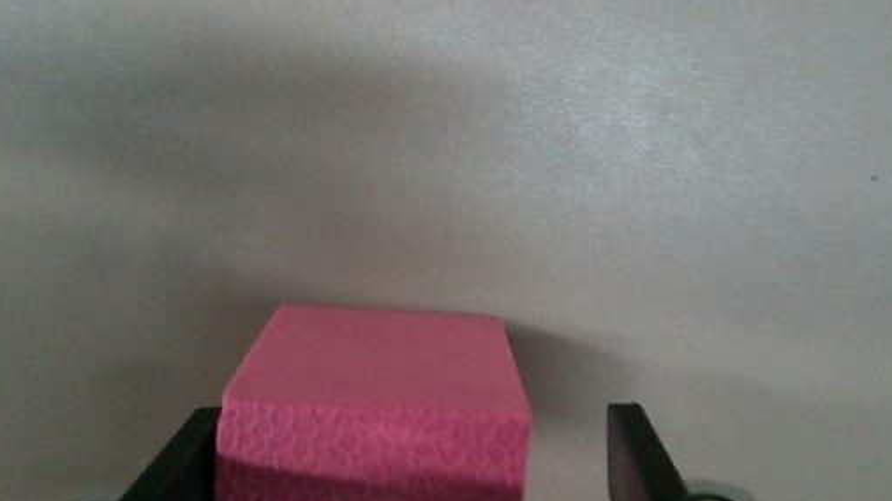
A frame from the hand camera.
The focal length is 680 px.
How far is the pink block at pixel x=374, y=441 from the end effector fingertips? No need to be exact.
4 centimeters
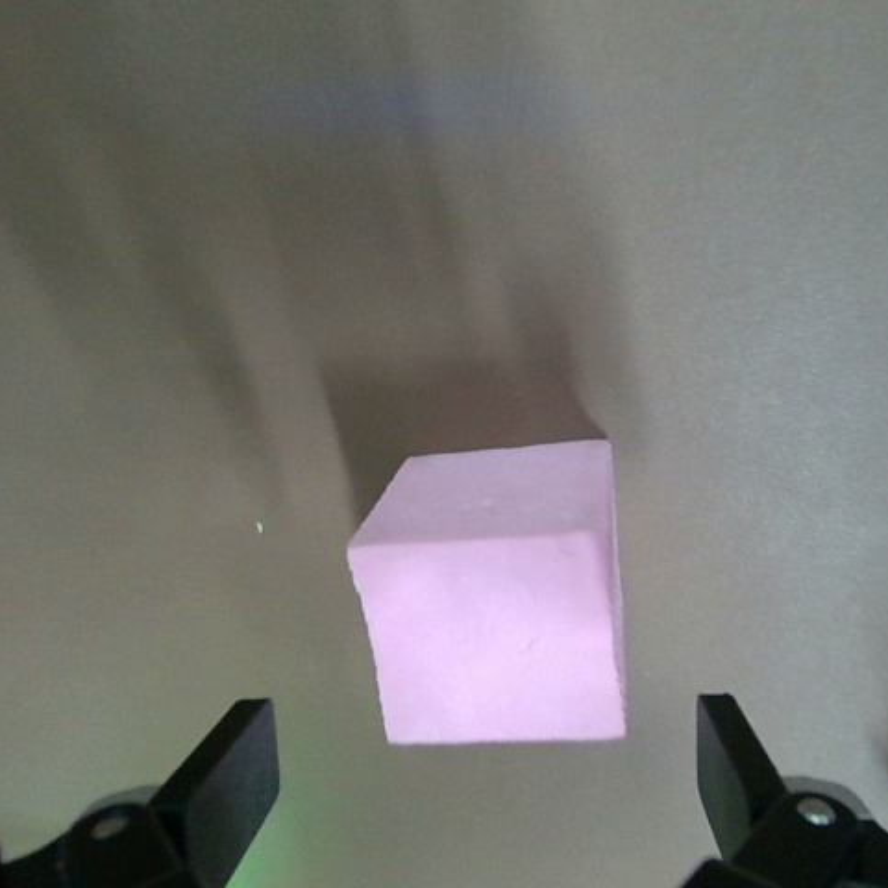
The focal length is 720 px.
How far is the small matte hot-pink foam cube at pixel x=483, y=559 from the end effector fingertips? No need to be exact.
4 centimeters
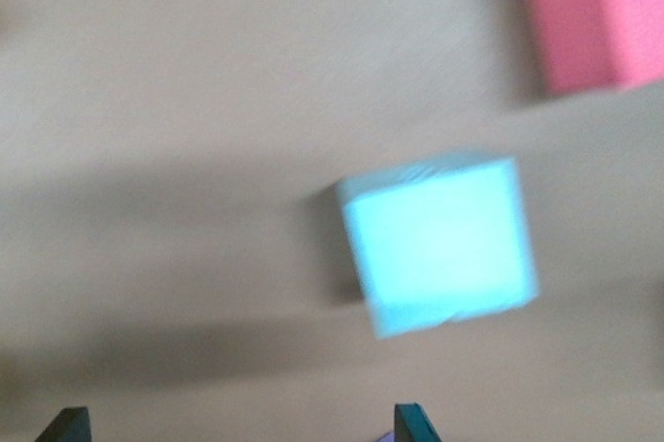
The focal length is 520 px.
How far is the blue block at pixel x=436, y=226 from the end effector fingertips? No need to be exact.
10 centimeters
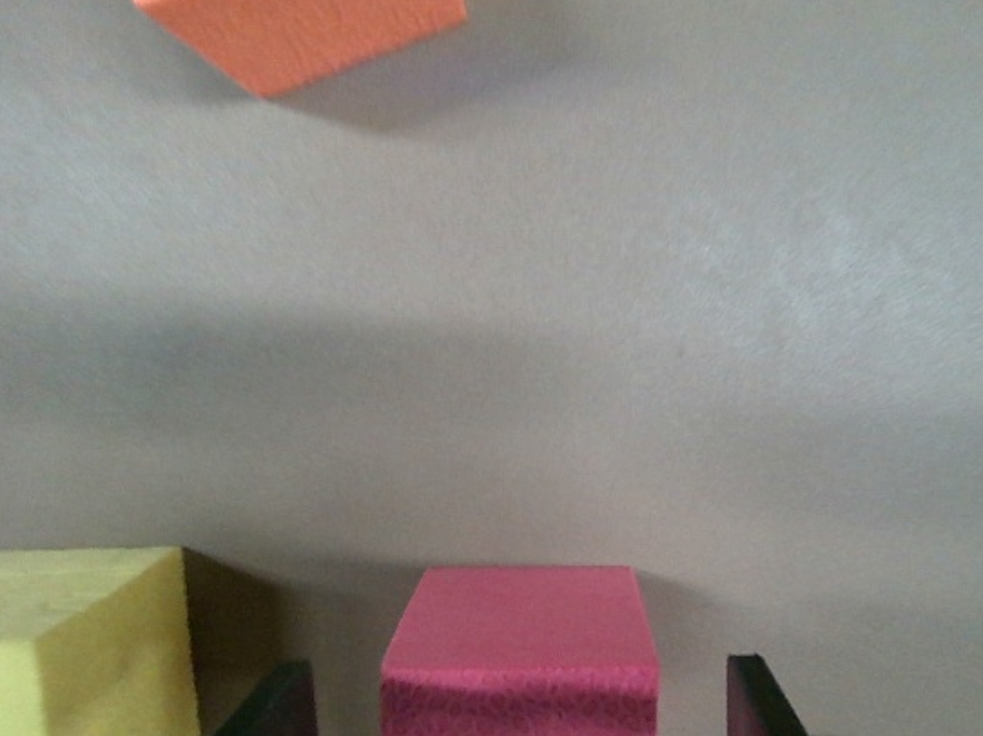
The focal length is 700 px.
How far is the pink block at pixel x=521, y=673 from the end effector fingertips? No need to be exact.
2 centimeters
